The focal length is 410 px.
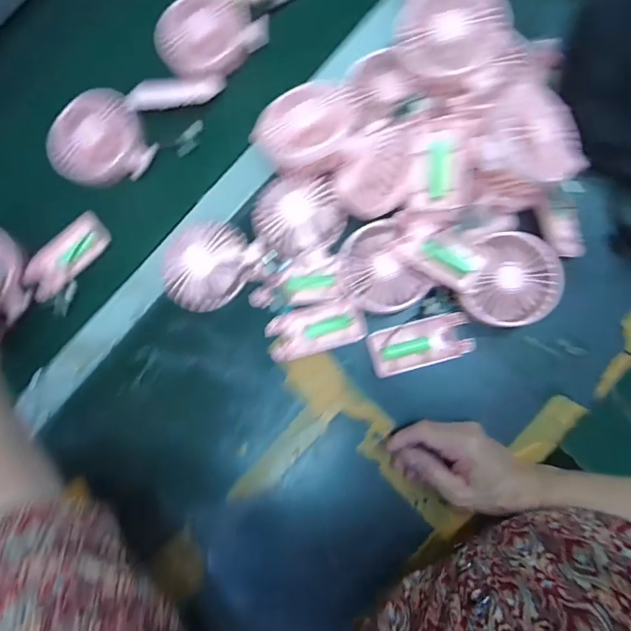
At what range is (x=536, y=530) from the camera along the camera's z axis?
297 millimetres

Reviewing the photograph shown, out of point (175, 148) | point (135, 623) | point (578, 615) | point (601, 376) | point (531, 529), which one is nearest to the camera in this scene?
point (578, 615)

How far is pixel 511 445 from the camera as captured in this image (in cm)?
40.1

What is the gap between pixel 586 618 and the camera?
22.6 cm

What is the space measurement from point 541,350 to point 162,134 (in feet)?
1.52

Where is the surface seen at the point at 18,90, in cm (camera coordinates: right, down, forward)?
(-42.7, -32.4, 58.7)

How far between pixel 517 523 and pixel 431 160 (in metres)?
0.30

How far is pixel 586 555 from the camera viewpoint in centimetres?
25.2

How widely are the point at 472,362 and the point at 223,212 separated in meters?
0.30

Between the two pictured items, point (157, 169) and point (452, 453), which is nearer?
point (452, 453)

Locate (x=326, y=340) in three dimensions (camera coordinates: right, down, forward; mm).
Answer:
(11, 25, 422)

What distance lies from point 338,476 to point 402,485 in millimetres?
63

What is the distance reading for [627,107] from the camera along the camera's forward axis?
36.9 cm

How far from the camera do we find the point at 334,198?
16.18 inches

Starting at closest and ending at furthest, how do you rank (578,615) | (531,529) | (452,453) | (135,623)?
(578,615), (135,623), (531,529), (452,453)

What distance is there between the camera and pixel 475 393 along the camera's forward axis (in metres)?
0.41

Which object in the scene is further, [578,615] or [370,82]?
[370,82]

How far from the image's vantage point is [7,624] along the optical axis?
10.16 inches

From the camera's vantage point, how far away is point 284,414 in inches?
17.00

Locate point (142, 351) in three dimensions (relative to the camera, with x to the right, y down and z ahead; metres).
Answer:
(-0.189, 0.039, 0.452)

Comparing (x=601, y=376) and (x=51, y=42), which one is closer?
(x=601, y=376)

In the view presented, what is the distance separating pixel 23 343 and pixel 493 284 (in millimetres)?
504

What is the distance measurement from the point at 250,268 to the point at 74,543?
0.895 feet
